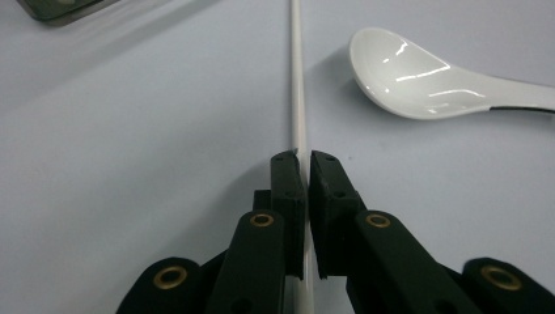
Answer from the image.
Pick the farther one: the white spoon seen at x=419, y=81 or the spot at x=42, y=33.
spot at x=42, y=33
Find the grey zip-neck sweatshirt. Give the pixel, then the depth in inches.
Grey zip-neck sweatshirt not found
